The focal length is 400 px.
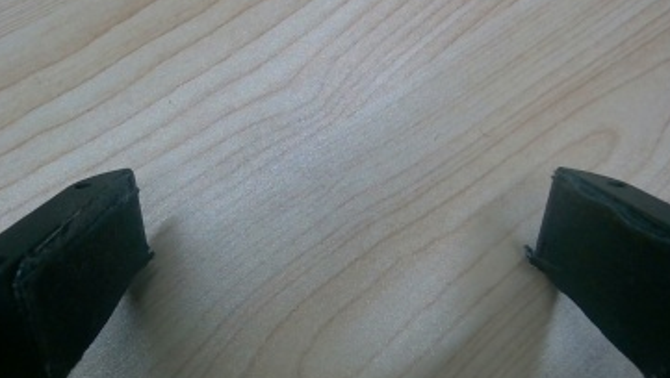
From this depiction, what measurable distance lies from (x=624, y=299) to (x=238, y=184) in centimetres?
8.0

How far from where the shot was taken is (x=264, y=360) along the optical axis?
8.5cm

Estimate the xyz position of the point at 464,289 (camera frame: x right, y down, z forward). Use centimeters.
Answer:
(3.0, 2.3, 9.3)

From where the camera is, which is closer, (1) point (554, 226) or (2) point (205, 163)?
(1) point (554, 226)

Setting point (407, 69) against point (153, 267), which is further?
point (407, 69)

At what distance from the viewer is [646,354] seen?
0.064 m

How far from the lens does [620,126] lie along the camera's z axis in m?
0.112

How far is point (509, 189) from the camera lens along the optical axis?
0.339 ft

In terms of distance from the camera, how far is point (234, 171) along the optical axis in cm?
10.1

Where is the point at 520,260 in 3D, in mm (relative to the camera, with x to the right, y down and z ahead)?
(43, 17, 97)

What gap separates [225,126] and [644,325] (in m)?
0.095

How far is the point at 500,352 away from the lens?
0.089 meters

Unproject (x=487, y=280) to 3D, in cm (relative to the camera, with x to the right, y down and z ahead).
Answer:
(3.5, 2.1, 9.4)

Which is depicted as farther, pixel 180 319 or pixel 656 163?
pixel 656 163

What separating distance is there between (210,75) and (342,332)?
0.251 ft

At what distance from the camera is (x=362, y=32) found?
11.9 centimetres

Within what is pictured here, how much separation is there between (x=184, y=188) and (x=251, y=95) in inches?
1.23

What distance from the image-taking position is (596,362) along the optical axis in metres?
0.089

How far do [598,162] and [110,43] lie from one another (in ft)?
0.451

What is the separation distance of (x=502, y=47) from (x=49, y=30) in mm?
132

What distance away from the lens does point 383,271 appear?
94 mm
